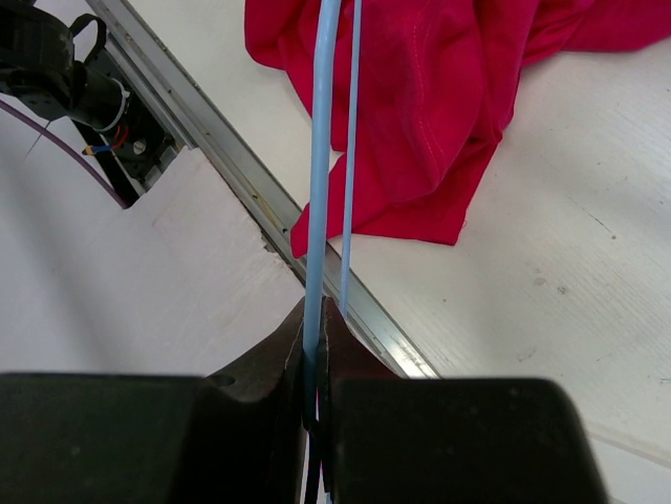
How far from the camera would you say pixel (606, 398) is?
0.267 meters from the camera.
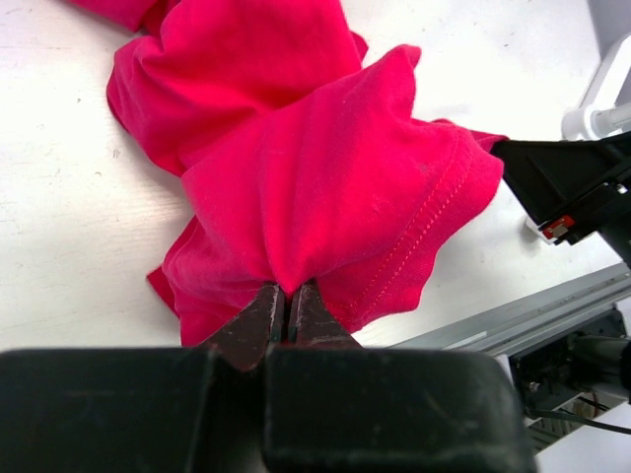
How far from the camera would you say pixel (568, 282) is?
0.469 meters from the camera.
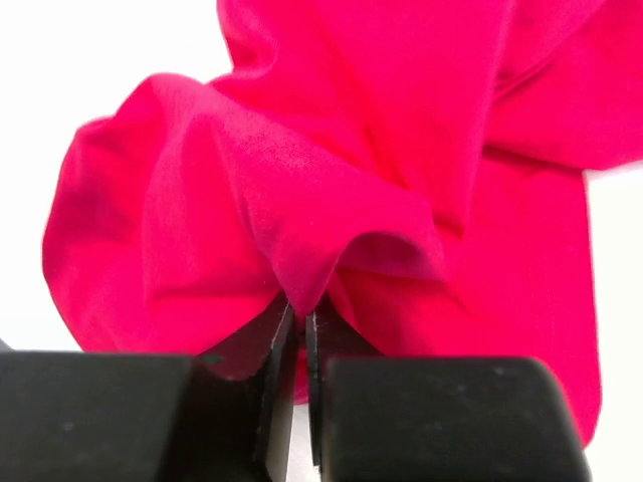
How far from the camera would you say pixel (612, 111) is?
0.161 meters from the camera.
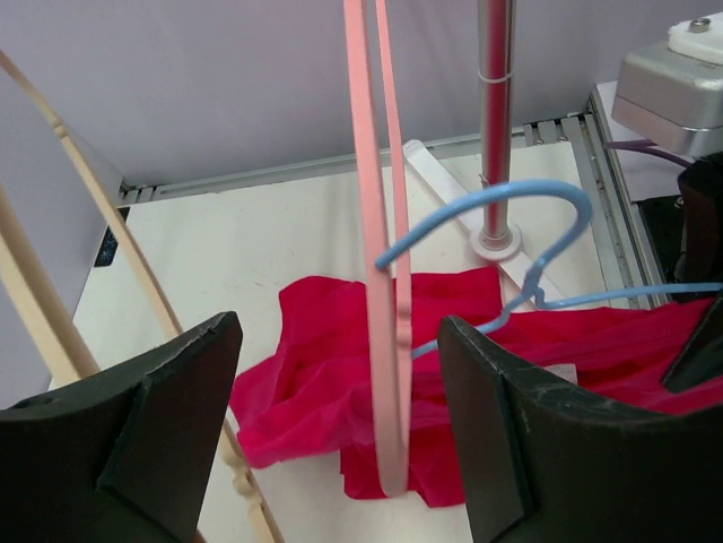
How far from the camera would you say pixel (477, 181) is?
0.565 meters from the camera.
